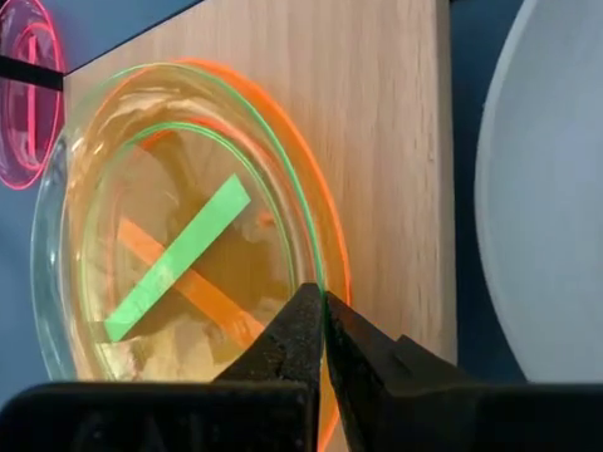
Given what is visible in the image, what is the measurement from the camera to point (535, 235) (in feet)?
0.365

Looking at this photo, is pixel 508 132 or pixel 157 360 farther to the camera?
pixel 157 360

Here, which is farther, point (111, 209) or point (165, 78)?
point (111, 209)

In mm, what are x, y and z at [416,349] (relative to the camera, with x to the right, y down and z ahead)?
(19, 21, 71)

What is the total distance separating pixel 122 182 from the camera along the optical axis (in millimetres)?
173

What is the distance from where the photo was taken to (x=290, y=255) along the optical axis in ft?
0.404

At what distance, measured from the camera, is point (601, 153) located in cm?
10.9

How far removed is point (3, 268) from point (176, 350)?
33.3 cm

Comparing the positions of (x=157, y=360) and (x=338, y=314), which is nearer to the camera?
(x=338, y=314)

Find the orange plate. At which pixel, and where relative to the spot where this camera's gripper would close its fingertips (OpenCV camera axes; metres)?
[211,304], offset (-0.036, 0.009, 0.037)

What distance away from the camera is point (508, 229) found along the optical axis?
11.0cm

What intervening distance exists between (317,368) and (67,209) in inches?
6.87

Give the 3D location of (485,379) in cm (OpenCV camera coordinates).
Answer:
(5.9, 5.0, 13.4)

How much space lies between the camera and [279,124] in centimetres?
12.4

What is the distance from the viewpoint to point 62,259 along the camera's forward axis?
0.647 feet

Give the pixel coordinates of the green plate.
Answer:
(180, 245)

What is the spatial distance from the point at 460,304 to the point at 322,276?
0.053m

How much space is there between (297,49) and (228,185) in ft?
0.158

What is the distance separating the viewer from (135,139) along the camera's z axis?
0.537 ft
